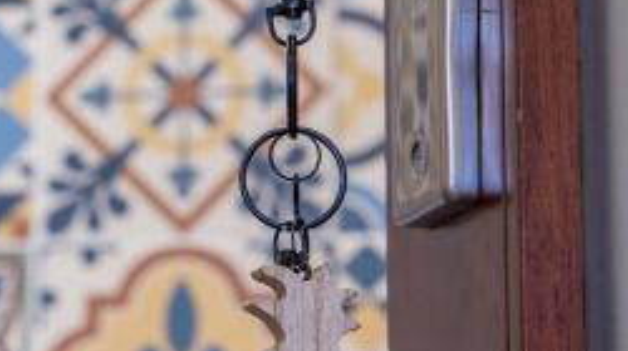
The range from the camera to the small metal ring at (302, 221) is 75.0 centimetres.
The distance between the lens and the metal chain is 72.8 centimetres.
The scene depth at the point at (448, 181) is 67.4 centimetres.
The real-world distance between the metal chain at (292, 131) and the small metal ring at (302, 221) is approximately 3.4 centimetres.
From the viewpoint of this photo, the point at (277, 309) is 71.7 centimetres away.
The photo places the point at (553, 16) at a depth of 65.4 centimetres.
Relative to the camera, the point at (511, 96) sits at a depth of 65.9 centimetres.
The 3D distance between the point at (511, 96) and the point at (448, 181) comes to 3.0 centimetres.
